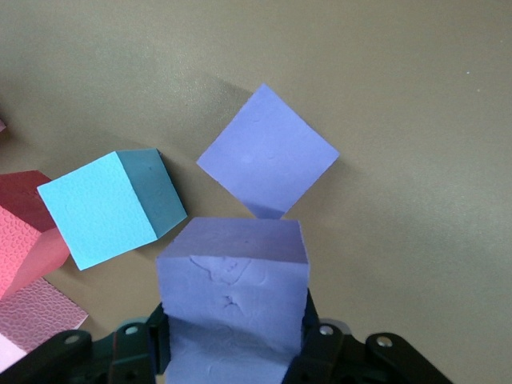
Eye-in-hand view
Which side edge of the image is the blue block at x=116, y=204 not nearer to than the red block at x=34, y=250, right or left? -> left
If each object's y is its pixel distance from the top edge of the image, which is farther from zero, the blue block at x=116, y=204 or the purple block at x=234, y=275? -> the purple block
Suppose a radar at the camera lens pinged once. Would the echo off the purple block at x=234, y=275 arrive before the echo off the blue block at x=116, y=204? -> yes
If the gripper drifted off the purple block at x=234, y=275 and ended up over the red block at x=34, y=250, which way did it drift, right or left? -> left
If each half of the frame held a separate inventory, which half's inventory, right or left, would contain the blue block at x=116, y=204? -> left
